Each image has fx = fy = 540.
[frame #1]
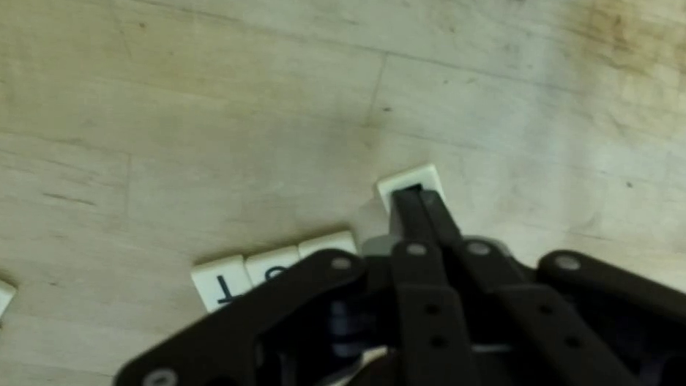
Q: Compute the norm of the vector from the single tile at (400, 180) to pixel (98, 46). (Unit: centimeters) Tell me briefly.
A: roughly 9.8 centimetres
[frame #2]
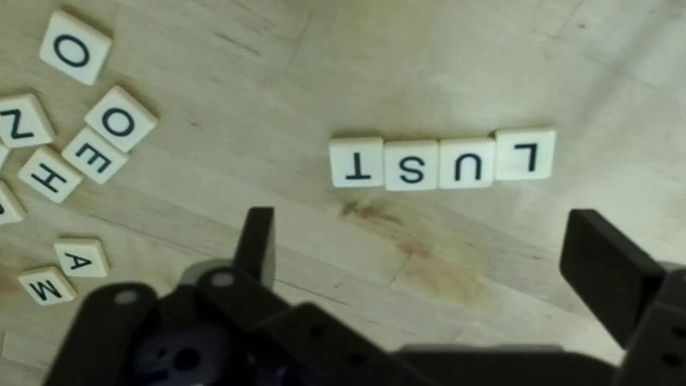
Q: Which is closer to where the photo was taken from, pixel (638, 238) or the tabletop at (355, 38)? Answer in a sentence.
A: The tabletop at (355, 38) sits closer.
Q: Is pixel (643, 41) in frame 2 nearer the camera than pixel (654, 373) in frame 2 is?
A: no
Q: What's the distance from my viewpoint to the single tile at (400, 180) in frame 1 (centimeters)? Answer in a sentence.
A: I'd estimate 17.2 centimetres.
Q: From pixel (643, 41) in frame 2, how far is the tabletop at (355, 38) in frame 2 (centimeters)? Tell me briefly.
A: Around 8.5 centimetres, point to point.
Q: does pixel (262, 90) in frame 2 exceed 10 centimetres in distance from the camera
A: yes
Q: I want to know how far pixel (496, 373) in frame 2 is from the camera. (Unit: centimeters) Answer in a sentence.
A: The depth is 9.3 centimetres.
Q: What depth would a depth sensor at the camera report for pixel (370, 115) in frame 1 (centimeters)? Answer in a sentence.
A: I'd estimate 16.2 centimetres.
